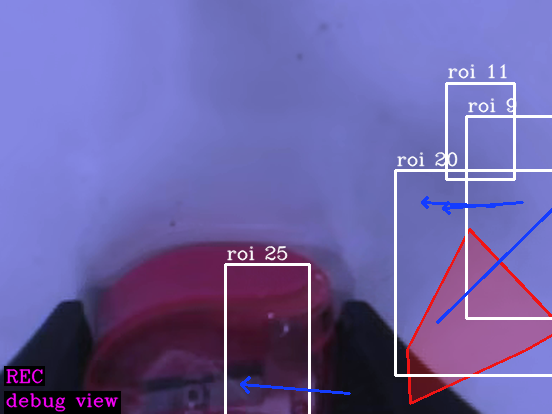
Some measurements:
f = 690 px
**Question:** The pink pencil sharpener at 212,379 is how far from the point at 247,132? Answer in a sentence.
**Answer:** The 3D distance between the point at 247,132 and the pink pencil sharpener at 212,379 comes to 3.9 cm.

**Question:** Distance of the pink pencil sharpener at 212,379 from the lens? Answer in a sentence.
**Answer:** The distance between the lens and the pink pencil sharpener at 212,379 is 11.0 cm.

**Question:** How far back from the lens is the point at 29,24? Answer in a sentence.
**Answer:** From the lens, the point at 29,24 is about 10.0 cm away.

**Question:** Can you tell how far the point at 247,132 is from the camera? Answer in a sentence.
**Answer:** The point at 247,132 appears at a camera distance of 10.9 cm.

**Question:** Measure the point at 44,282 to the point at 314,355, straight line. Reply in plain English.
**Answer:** Straight-line distance, the point at 44,282 to the point at 314,355: 4.8 cm.

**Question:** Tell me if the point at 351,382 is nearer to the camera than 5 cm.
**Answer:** No.

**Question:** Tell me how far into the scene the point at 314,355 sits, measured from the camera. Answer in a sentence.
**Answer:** From the lens, the point at 314,355 is about 11.0 cm away.

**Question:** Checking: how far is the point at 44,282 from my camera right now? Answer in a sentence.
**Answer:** From the lens, the point at 44,282 is about 11.9 cm away.

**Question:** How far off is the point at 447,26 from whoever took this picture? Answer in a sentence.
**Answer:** The photo places the point at 447,26 at a depth of 10.4 cm.

